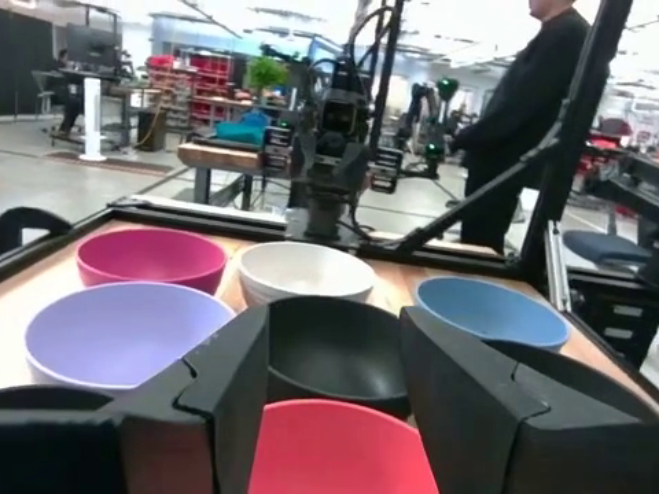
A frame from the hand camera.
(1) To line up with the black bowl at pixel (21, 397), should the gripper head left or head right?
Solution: left
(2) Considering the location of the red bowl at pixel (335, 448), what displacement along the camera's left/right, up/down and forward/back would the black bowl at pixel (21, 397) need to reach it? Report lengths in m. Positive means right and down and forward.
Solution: 0.170, 0.040, 0.032
